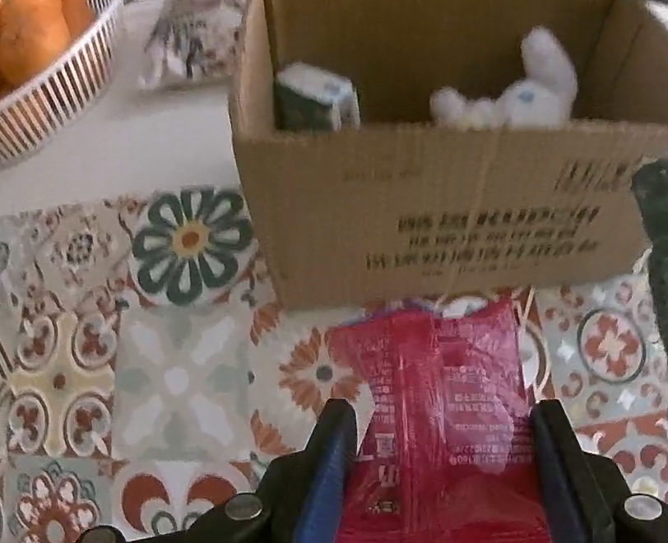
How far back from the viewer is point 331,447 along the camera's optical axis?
10.1 cm

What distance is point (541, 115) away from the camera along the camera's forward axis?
278mm

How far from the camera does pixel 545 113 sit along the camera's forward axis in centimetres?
27.8

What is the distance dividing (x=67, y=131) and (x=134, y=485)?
1.049 ft

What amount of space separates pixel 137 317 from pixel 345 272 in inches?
6.02

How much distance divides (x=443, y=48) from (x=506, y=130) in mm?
155

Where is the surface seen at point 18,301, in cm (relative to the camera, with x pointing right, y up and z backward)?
(-24.9, -2.0, -33.8)

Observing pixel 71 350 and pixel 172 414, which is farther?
pixel 71 350

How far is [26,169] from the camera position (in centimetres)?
40.2

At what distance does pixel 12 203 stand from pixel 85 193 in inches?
3.31

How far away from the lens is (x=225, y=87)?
422 millimetres

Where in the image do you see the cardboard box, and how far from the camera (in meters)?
[447, 227], 0.237 meters

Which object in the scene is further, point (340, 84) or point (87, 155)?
point (87, 155)

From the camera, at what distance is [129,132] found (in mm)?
406

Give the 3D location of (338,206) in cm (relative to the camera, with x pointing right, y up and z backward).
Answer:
(0.2, 2.8, -21.8)

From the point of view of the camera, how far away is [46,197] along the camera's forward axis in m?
0.382

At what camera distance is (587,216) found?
0.233 meters

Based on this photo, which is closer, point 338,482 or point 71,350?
point 338,482
